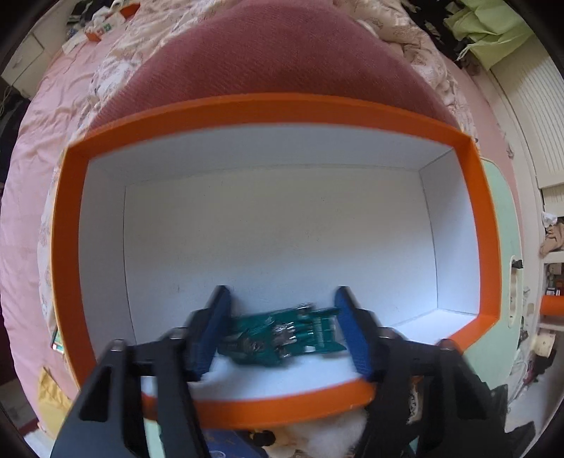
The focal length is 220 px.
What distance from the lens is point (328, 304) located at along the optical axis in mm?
127

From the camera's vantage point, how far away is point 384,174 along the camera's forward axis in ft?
0.461

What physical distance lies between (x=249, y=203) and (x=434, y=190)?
14.0 cm

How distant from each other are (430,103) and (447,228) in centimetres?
14.9

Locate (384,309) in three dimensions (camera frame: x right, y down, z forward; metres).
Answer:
(0.073, 0.050, 0.132)

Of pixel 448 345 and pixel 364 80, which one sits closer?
pixel 448 345

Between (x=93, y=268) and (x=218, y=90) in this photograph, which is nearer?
(x=93, y=268)

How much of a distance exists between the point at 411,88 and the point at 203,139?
0.658 ft

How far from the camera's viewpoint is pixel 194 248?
12.1cm

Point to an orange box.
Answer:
(275,105)

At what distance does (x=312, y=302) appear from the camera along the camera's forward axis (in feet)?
0.416

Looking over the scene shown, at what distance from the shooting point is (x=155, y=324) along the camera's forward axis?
0.114 meters

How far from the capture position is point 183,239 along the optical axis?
12.1cm

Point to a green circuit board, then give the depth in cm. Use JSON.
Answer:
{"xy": [285, 331], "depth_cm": 10.7}

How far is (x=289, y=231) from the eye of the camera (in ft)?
0.422

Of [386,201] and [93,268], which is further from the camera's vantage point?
[386,201]

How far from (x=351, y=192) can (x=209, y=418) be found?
15.0cm

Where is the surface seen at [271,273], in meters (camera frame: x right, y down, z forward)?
(-0.005, 0.020, 0.125)

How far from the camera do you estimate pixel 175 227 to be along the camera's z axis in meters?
0.121
